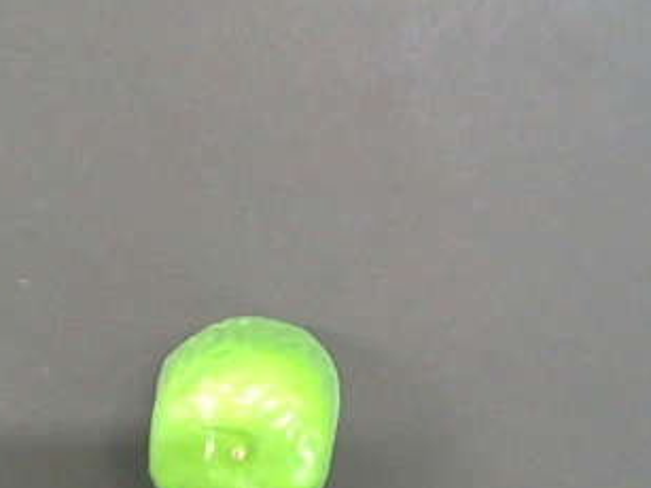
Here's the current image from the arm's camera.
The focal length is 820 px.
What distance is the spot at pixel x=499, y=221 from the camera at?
About 328 mm.

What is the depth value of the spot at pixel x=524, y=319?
About 332 mm.

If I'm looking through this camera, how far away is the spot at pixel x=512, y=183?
About 327 mm.

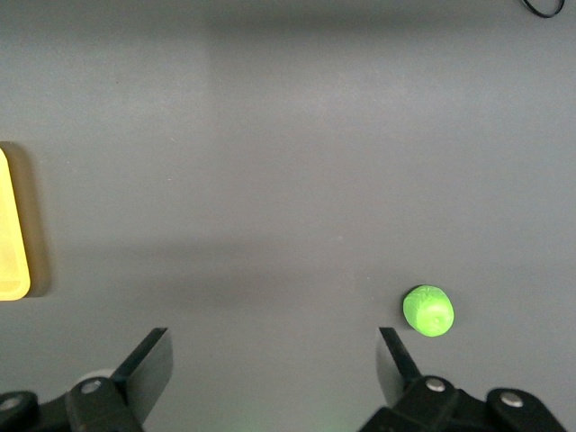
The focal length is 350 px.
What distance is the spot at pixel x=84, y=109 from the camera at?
About 538 mm.

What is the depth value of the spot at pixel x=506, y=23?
About 510 mm.

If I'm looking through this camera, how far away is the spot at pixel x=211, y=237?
About 579 mm.

